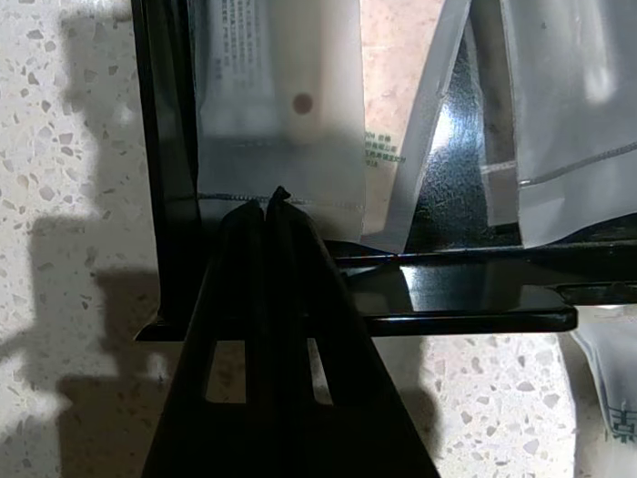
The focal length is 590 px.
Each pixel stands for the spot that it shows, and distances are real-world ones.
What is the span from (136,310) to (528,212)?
11.0cm

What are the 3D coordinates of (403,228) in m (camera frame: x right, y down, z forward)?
(0.021, -0.003, 0.162)

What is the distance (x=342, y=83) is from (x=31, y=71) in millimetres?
88

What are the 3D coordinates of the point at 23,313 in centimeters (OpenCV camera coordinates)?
(-9.2, 2.3, 17.2)

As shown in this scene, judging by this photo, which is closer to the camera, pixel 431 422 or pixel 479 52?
pixel 479 52

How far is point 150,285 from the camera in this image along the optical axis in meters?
0.171

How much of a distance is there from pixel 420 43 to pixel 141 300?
0.342 feet

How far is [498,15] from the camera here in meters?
0.154

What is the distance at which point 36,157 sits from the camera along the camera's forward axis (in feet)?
0.538

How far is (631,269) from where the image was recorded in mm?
158

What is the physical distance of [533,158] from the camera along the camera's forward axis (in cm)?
15.4

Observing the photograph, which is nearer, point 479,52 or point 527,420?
point 479,52

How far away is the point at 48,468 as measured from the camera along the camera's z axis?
0.596 ft

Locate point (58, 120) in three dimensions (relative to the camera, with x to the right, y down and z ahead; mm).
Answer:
(-75, -34, 163)

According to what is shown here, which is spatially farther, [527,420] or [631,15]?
[527,420]

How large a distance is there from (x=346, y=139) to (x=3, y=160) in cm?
10.0

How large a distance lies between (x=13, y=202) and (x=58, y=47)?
47 mm

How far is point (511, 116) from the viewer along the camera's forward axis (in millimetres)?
157

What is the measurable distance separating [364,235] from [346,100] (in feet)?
0.115

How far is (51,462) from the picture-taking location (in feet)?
0.595

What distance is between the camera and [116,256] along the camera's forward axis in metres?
0.170
